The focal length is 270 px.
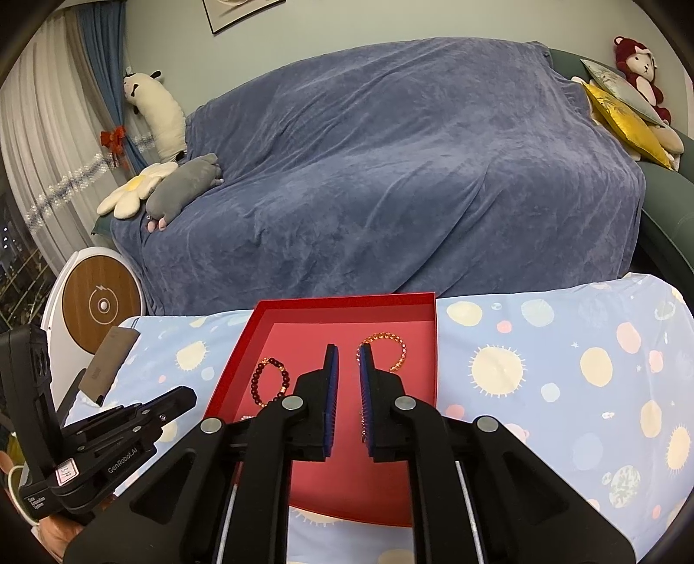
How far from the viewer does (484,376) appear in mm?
251

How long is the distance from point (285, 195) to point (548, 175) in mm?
808

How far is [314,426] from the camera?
69 millimetres

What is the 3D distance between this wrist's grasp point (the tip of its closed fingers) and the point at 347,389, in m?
0.176

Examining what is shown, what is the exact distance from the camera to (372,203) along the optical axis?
0.705m

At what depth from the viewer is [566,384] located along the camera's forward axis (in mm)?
202

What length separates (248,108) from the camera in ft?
3.647

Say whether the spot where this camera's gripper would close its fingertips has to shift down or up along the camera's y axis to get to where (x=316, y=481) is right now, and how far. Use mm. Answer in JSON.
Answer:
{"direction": "down", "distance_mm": 163}

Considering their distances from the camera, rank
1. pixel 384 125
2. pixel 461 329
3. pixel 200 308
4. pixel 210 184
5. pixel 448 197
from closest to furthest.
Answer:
pixel 461 329 < pixel 448 197 < pixel 384 125 < pixel 200 308 < pixel 210 184

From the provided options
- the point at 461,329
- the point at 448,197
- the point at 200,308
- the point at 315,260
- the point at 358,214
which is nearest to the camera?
the point at 461,329

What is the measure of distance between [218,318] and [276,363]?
0.170 meters

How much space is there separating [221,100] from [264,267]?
1077mm

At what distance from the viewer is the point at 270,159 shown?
3.509ft

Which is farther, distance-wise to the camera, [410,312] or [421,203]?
[421,203]

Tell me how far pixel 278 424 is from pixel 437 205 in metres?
0.697

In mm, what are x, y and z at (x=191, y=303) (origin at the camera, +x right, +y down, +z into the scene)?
(-693, 96, 1039)

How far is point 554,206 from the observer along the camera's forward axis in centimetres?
57.4

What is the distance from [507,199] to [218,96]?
1.625 metres

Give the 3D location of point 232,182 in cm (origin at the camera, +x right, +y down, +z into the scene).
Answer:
(-52.4, -45.3, 107.9)

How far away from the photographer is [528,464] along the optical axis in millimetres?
43

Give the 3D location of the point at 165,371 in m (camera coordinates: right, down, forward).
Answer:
(-0.315, 0.155, 0.364)

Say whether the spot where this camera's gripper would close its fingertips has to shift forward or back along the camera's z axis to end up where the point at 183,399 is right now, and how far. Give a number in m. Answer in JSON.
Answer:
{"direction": "forward", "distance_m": 0.035}

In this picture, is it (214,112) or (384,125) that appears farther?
(214,112)

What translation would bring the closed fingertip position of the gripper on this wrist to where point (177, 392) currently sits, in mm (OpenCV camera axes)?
(-133, 49, 35)

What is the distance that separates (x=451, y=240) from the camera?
698mm

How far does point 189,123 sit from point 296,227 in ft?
4.030

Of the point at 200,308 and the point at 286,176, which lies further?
the point at 200,308
